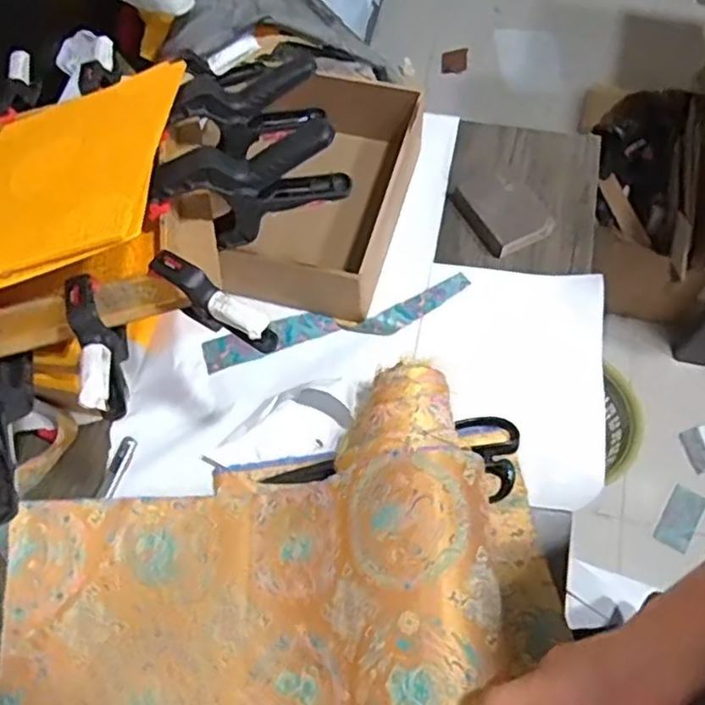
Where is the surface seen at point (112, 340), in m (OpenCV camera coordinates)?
(-0.183, -0.009, 0.501)

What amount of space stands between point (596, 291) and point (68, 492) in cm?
57.2

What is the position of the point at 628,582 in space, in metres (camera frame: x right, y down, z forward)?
(0.503, 0.419, 1.198)

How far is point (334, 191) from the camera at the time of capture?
57.0cm

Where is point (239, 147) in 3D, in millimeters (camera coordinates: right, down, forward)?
(-106, -193, 617)

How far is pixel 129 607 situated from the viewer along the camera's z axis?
23.50 inches

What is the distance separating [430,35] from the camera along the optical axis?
1792 millimetres

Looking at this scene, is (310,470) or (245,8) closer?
(310,470)

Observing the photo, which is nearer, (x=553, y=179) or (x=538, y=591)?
(x=538, y=591)

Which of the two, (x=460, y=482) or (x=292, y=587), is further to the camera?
(x=292, y=587)

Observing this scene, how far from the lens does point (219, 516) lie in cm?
62.8

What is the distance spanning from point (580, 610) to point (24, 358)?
1.05 m

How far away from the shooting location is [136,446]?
65.8cm

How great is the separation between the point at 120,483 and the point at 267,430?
0.15m

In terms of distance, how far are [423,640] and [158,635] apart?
0.25 metres

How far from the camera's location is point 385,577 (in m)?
0.51

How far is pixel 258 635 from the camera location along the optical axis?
1.912ft

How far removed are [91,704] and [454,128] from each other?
72.1 centimetres

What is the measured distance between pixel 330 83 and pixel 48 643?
2.075 ft

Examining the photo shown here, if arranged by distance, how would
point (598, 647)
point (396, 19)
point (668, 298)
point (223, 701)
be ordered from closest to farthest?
point (598, 647) → point (223, 701) → point (668, 298) → point (396, 19)

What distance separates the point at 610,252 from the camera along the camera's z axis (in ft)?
4.18

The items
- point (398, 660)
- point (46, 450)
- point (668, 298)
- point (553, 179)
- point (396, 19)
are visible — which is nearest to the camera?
point (398, 660)

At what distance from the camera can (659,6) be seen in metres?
2.20
